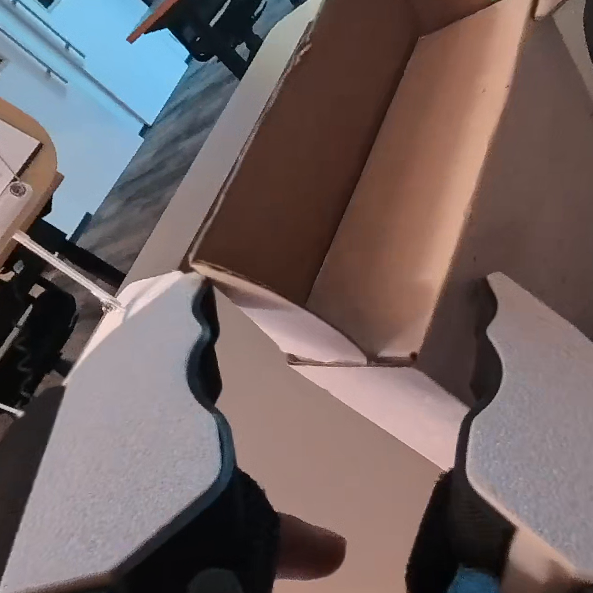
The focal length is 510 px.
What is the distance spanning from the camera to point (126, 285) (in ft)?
2.185

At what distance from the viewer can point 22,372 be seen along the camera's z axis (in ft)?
5.335

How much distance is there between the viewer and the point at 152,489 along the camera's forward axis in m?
0.072

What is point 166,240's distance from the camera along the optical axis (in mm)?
657

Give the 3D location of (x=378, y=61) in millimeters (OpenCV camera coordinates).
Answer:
(31, -85, 185)

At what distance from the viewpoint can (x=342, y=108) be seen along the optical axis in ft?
0.568

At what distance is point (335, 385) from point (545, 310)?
2.85 inches

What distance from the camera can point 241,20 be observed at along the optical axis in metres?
2.938

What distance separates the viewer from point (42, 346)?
1.940 metres

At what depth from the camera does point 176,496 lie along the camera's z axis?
0.071 metres

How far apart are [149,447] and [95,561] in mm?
18

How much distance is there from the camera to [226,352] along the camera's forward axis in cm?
40.1

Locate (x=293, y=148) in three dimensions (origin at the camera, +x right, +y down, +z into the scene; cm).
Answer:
(0.1, -4.5, 15.8)

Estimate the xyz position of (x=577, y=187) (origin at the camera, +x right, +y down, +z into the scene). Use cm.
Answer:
(10.9, -4.1, 18.4)
